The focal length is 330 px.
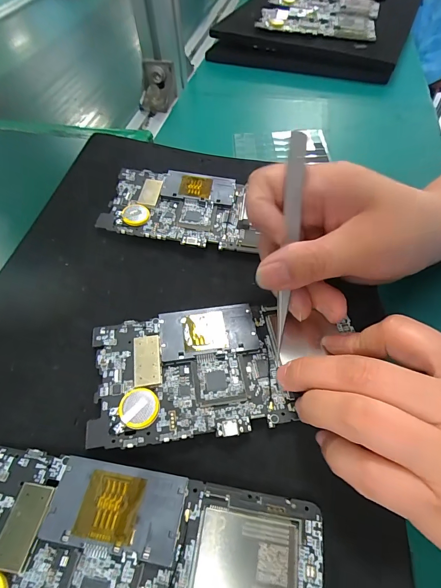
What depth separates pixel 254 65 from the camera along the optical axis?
0.451 meters

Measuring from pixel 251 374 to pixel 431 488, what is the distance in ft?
0.304

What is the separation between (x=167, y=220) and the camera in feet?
0.811

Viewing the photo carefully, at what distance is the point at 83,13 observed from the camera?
0.672 meters

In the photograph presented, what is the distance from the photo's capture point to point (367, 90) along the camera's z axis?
41.0cm

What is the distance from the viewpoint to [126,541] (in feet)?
0.450

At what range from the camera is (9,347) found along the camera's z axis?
189mm

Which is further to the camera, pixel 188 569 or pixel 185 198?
pixel 185 198

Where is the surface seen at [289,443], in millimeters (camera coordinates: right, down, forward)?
(36, 78, 171)

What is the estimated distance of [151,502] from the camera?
0.475 feet

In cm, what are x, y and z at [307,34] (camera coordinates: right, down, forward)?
(11.3, -33.9, 42.9)

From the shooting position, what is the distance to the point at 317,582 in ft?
0.437

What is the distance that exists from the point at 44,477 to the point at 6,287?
4.72 inches

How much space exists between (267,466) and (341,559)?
0.148ft

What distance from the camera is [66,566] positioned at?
0.134 m

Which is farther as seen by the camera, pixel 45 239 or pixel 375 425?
pixel 45 239

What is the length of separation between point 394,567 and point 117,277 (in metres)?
0.209

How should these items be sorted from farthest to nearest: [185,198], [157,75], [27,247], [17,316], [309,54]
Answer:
[309,54], [157,75], [185,198], [27,247], [17,316]

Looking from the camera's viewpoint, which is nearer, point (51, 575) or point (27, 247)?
point (51, 575)

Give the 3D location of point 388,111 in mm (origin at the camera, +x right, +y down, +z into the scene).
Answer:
(191, -207, 374)

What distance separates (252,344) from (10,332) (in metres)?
0.143

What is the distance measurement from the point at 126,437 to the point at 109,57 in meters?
0.884

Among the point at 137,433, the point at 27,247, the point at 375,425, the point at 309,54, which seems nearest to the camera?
the point at 375,425
